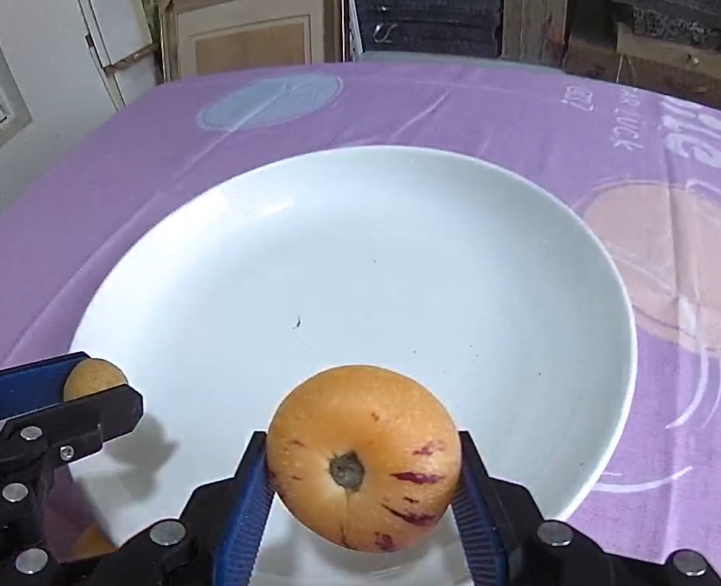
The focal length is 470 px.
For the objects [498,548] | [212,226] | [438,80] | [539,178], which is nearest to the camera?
[498,548]

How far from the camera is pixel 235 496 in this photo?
86 millimetres

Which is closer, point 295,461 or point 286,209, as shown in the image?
point 295,461

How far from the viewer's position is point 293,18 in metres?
1.101

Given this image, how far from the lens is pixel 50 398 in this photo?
0.151m

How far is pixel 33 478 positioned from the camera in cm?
8.9

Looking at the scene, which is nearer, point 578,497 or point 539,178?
point 578,497

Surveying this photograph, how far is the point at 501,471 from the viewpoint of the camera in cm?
15.7

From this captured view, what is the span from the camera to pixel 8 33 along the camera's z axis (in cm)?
86.7

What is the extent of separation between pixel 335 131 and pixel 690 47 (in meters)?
0.991

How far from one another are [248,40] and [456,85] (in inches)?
39.12

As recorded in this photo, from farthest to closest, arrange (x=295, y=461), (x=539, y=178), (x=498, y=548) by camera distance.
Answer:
(x=539, y=178) → (x=295, y=461) → (x=498, y=548)

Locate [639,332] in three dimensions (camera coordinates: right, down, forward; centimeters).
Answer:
(13.9, 1.7, 20.4)

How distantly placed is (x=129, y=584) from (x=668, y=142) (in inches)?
17.51

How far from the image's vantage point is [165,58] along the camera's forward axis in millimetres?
1301

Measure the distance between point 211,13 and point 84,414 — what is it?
1406 mm

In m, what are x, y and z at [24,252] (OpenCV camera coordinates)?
(-0.311, -0.044, 0.354)

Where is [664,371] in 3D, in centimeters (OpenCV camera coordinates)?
(14.5, 3.4, 18.6)

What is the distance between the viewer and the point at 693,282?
0.725 ft

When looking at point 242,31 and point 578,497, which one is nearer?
point 578,497

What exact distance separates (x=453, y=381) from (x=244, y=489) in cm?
12.3

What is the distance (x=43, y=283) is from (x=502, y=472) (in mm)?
348

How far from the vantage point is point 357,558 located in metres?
0.140
